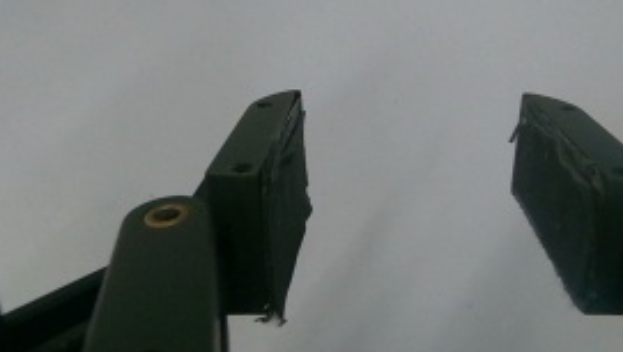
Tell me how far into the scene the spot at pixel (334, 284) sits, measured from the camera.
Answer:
17 cm.
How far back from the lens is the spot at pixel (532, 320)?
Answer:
16 cm.
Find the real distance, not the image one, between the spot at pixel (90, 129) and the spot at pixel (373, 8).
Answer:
12 cm.
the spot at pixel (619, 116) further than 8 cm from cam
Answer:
Yep.
